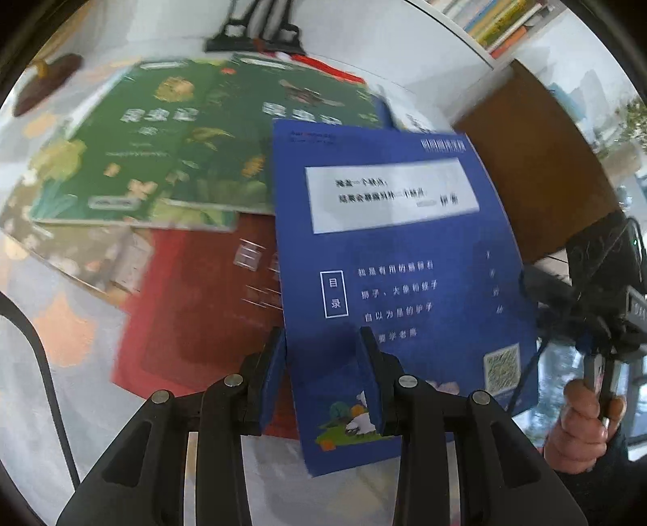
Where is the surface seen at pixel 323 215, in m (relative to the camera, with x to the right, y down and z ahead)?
(0.002, -0.032, 0.143)

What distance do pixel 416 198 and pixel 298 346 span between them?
0.120 m

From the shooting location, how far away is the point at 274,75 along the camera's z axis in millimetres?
198

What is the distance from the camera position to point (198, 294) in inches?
4.70

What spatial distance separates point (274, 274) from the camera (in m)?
0.138

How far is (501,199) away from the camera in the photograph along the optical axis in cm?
38.2

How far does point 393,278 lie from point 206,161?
13.6cm

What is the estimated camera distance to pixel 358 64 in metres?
0.323

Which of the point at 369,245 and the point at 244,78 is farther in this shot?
the point at 244,78

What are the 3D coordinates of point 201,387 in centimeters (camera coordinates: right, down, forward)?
(-6.1, 5.9, 10.7)

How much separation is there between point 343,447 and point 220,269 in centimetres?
12.1

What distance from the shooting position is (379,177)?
6.19 inches

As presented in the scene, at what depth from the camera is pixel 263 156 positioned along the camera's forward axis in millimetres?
147

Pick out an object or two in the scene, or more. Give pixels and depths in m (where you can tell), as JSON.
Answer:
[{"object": "red book", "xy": [194, 307], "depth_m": 0.117}, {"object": "brown panel", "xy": [538, 161]}, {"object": "black stand", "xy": [259, 36]}, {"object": "blue book", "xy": [404, 283], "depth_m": 0.140}]

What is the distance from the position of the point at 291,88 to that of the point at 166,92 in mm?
121

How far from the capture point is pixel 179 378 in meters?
0.103

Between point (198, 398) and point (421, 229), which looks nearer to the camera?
point (198, 398)

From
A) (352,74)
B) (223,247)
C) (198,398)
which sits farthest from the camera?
(352,74)
